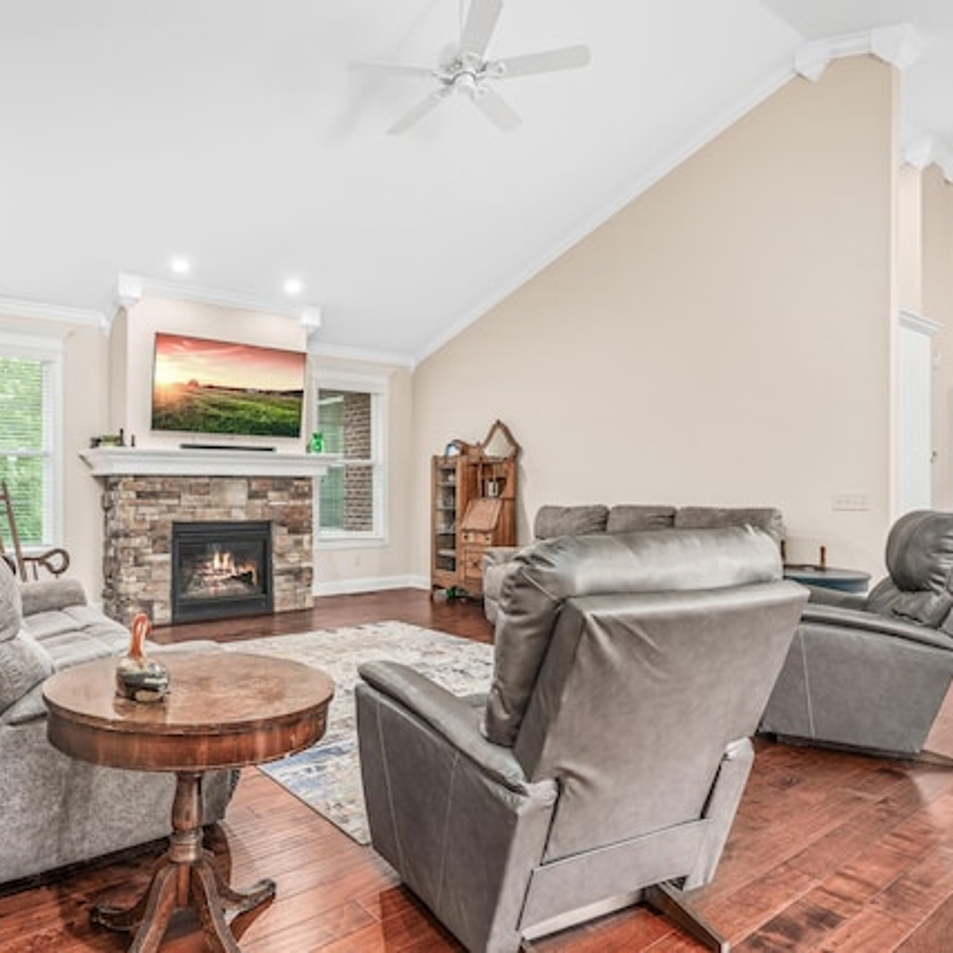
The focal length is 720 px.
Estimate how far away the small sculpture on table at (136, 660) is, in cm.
177.9
